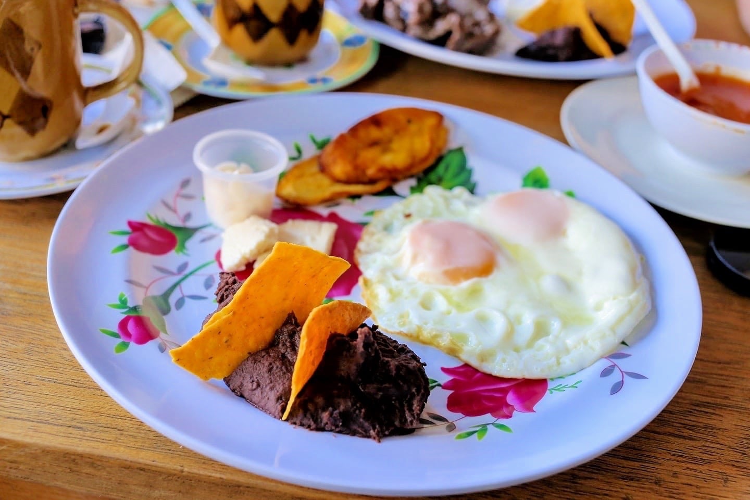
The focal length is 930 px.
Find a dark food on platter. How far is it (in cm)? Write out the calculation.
Pixel: (337, 384)
Endpoints: (219, 307), (424, 403)
Apparent span = √((424 - 219)² + (403 - 307)²) = 226 px
Actual span ≈ 8.6 cm
Depth = focal length · actual span / apparent span = 930 · 8.6 / 226 = 35.4 cm
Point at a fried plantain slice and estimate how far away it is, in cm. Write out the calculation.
Pixel: (386, 147)
Endpoints: (320, 166), (446, 127)
Apparent span = √((446 - 320)² + (166 - 127)²) = 132 px
Actual span ≈ 7.0 cm
Depth = focal length · actual span / apparent span = 930 · 7.0 / 132 = 49.3 cm
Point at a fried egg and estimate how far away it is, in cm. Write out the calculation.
Pixel: (504, 278)
Endpoints: (355, 255), (650, 303)
Apparent span = √((650 - 355)² + (303 - 255)²) = 299 px
Actual span ≈ 13.5 cm
Depth = focal length · actual span / apparent span = 930 · 13.5 / 299 = 42.0 cm
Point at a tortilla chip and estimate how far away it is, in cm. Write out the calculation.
Pixel: (261, 309)
Endpoints: (187, 370), (325, 255)
Apparent span = √((325 - 187)² + (370 - 255)²) = 180 px
Actual span ≈ 6.9 cm
Depth = focal length · actual span / apparent span = 930 · 6.9 / 180 = 35.6 cm
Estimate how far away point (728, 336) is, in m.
0.42
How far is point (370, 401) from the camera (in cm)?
34.8
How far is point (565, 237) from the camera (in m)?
0.44
